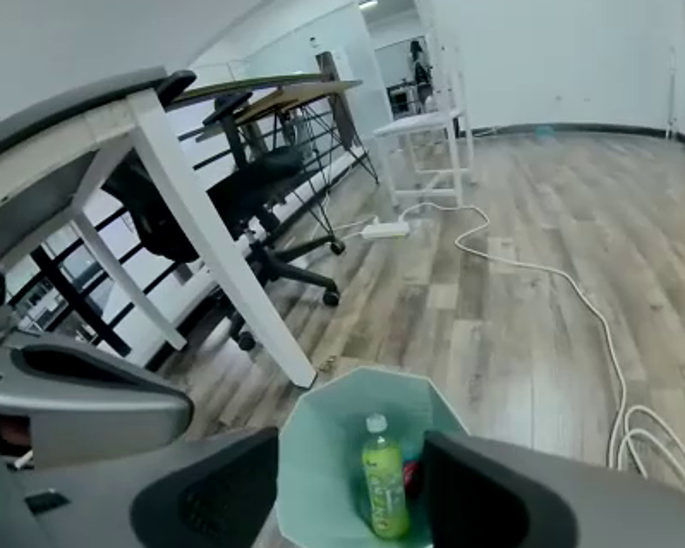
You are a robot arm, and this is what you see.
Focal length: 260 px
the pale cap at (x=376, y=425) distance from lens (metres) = 0.345
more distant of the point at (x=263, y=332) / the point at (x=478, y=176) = point at (x=478, y=176)
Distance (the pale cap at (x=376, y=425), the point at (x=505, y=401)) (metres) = 0.319
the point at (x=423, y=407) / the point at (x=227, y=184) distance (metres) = 0.664
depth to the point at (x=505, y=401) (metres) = 0.455
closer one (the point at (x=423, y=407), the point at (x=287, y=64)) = point at (x=423, y=407)
